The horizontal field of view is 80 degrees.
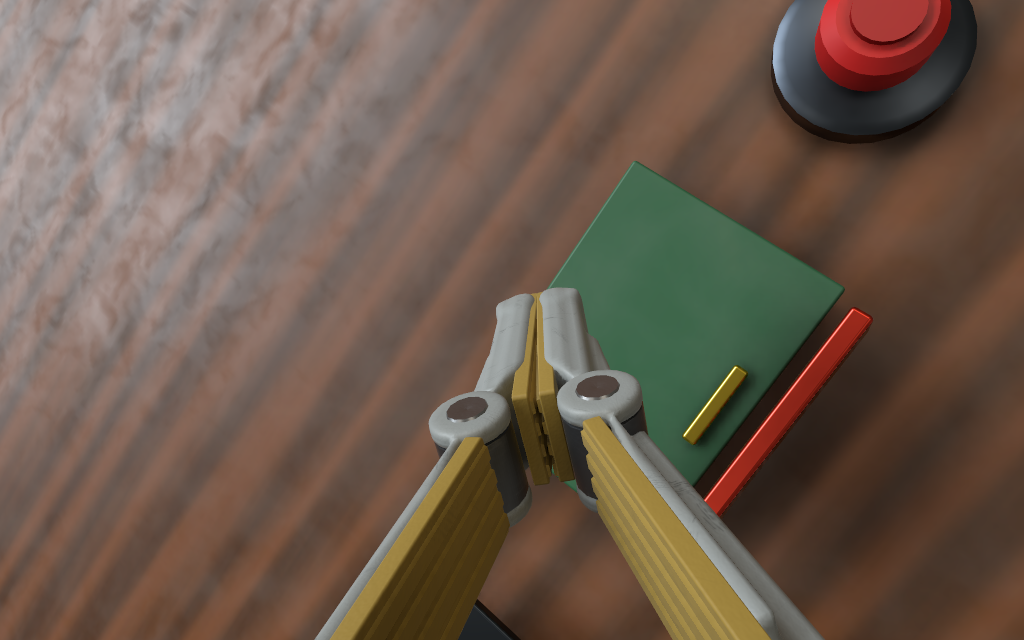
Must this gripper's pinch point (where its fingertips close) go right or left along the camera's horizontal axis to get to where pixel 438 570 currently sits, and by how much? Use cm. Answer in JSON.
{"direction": "left", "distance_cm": 2.1}

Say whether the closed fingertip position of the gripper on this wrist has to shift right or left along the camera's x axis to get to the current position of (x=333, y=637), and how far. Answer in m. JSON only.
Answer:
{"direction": "left", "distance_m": 0.033}

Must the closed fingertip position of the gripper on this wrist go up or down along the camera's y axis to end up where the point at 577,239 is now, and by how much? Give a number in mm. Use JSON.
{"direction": "up", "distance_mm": 60}

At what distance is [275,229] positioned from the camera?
1.530 feet

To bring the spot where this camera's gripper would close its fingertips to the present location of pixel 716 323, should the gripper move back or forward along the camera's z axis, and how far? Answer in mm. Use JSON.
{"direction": "forward", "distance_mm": 132}

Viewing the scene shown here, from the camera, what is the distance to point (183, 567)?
483 mm

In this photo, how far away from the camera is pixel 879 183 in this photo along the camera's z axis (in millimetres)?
337

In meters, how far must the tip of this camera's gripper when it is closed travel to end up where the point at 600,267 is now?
0.159

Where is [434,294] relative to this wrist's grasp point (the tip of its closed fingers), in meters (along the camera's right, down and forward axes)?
(-0.062, -0.026, 0.250)

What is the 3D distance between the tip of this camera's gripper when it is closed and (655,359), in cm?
15.5

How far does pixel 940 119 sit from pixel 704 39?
0.135 m

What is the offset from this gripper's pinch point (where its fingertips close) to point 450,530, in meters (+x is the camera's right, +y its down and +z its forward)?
(-0.020, 0.027, -0.066)

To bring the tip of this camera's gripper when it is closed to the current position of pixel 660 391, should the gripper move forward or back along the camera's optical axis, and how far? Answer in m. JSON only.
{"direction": "forward", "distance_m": 0.139}

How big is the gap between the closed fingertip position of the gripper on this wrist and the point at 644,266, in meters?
0.159

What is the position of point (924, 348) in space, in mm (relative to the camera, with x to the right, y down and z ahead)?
(219, 15, 328)

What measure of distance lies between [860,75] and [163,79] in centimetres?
50.9

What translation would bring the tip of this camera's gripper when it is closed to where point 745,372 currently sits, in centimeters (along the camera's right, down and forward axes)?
(10.2, 1.6, 12.3)

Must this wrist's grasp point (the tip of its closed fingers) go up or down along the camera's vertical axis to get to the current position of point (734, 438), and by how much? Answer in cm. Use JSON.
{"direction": "down", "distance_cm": 6.0}

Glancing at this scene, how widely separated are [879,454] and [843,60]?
0.674ft

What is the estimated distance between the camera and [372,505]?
16.97 inches
